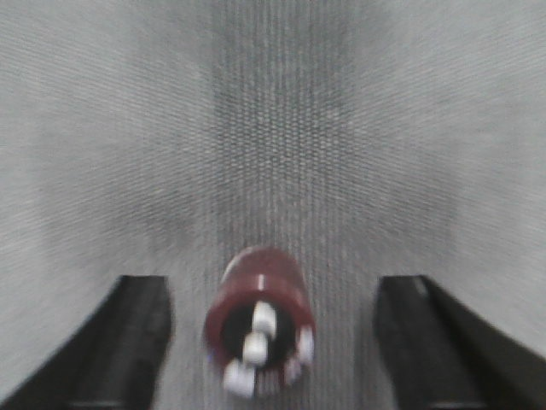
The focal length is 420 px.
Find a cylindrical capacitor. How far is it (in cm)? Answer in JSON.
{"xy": [260, 329], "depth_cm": 10.6}
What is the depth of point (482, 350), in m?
0.075
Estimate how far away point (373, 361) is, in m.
0.142
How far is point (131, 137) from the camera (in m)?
0.143
